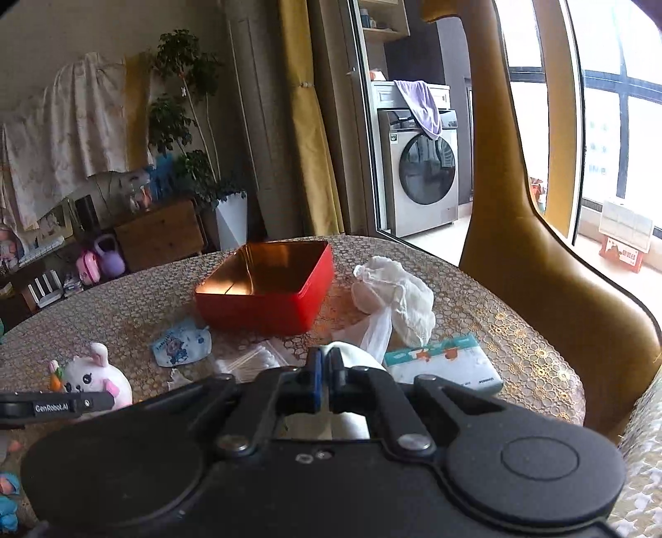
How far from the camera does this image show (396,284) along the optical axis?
390 millimetres

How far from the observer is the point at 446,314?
41.4 cm

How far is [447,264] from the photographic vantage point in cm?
53.8

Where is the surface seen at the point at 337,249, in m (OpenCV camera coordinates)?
(0.026, -0.071, 0.654)

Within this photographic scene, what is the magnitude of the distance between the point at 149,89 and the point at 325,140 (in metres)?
1.15

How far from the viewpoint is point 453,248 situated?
1.76 meters

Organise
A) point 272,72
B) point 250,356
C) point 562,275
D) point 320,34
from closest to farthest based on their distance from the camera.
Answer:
point 250,356 → point 562,275 → point 320,34 → point 272,72

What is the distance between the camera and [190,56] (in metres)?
1.27

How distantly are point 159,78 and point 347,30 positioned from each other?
3.717 ft

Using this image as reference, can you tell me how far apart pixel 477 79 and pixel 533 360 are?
64.4 cm

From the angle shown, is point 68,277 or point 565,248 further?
point 68,277

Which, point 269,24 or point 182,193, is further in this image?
point 182,193

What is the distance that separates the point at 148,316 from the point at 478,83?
35.02 inches

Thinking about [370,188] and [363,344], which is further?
[370,188]

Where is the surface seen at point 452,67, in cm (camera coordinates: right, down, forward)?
(88.0, -149.4, 162.4)

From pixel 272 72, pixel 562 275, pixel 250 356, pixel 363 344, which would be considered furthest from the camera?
pixel 272 72

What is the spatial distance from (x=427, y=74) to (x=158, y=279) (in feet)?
6.95

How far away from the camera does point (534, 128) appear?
1828mm

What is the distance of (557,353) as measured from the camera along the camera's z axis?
299mm

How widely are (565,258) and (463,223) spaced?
5.366ft

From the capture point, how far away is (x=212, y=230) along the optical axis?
178.5cm

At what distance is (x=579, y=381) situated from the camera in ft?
0.85

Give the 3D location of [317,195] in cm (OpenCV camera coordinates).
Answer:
(-4.4, -47.1, 163.5)
